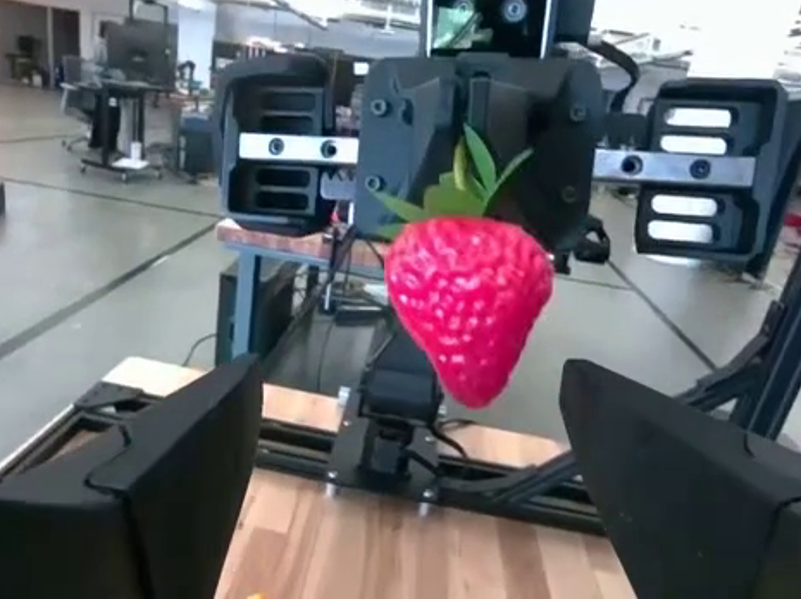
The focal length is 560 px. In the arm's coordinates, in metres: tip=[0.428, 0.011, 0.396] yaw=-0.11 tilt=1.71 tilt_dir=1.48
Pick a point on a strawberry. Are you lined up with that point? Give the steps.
Strawberry: at (469, 303)
Spot straight below the gripper: (411, 391)
Gap right in the image ≈ 0.006 m
Gap up in the image ≈ -0.007 m (as if seen from straight overhead; perspective puts the point's pixel above the landing spot)
Image right, in the arm's axes = (cos(yaw), sin(yaw)) = (cos(-0.11), sin(-0.11)) = (0.994, -0.110)
Image up, in the arm's axes = (-sin(yaw), cos(yaw)) = (0.110, 0.994)
Move = gap right × image right + gap up × image up = 0.006 × (0.994, -0.110) + (-0.007) × (0.110, 0.994) = (0.005, -0.008) m
Goal = tip + move = (0.428, 0.011) + (0.005, -0.008) = (0.433, 0.003) m
Distance to move = √(0.005² + (-0.008)²) = 0.009 m
Lined up (within 0.02 m)? 0.009 < 0.02, so yes
